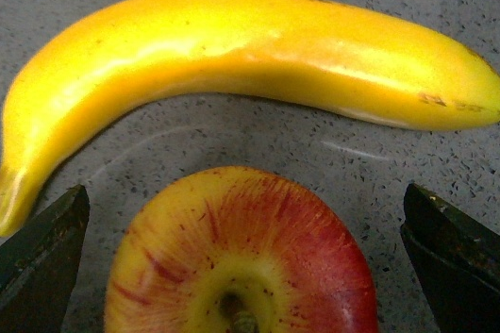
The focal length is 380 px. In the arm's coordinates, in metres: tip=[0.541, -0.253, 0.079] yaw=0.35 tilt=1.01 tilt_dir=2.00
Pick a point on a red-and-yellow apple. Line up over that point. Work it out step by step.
Red-and-yellow apple: pixel (243, 262)
Spot straight below the gripper: (238, 191)
Error right in the picture ≈ 0.000 m
Error up in the picture ≈ -0.019 m
Picture right, in the arm's axes = (cos(yaw), sin(yaw)) = (cos(0.35), sin(0.35)) = (0.939, 0.343)
Picture up, in the arm's axes = (-sin(yaw), cos(yaw)) = (-0.343, 0.939)
Move = error right * picture right + error up * picture up = 0.000 * (0.939, 0.343) + (-0.019) * (-0.343, 0.939) = (0.007, -0.018) m
Goal = tip + move = (0.541, -0.253) + (0.007, -0.018) = (0.548, -0.271) m
Distance to move = sqrt(0.007^2 + (-0.018)^2) = 0.019 m
Already lined up (within 0.02 m)? 0.019 < 0.02, so yes
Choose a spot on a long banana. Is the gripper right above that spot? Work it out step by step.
Long banana: pixel (234, 64)
Spot straight below the gripper: (238, 191)
Error right in the picture ≈ -0.001 m
Error up in the picture ≈ 0.050 m
Picture right, in the arm's axes = (cos(yaw), sin(yaw)) = (cos(0.35), sin(0.35)) = (0.939, 0.343)
Picture up, in the arm's axes = (-sin(yaw), cos(yaw)) = (-0.343, 0.939)
Move = error right * picture right + error up * picture up = -0.001 * (0.939, 0.343) + 0.050 * (-0.343, 0.939) = (-0.018, 0.047) m
Goal = tip + move = (0.541, -0.253) + (-0.018, 0.047) = (0.523, -0.206) m
Distance to move = sqrt((-0.018)^2 + 0.047^2) = 0.050 m
Lined up (within 0.02 m)? 0.050 >= 0.02, so no
